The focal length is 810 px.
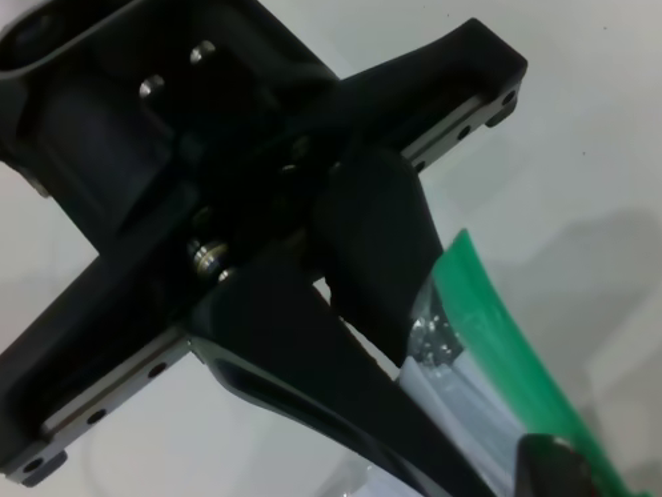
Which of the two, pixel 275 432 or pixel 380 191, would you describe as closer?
pixel 380 191

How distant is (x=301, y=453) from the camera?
0.764 feet

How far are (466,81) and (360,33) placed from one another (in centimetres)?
16.9

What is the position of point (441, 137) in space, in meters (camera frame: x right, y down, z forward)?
(0.024, -0.024, 0.176)

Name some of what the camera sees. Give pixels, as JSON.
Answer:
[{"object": "green zipper", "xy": [509, 344]}]

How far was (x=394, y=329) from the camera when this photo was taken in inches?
5.56

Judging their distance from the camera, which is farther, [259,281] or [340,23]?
[340,23]

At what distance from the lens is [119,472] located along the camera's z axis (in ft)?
0.862

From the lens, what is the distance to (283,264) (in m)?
0.142

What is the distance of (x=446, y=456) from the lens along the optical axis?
13.2cm

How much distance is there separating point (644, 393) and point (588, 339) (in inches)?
0.80

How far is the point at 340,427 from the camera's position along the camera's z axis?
135mm

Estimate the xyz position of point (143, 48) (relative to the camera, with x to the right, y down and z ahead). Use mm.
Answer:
(-35, -38, 155)

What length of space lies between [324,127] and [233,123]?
0.017 m

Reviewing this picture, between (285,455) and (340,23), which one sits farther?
(340,23)

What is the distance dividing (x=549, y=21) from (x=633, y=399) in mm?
144

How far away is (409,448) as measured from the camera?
5.18 inches

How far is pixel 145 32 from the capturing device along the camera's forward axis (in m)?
0.155
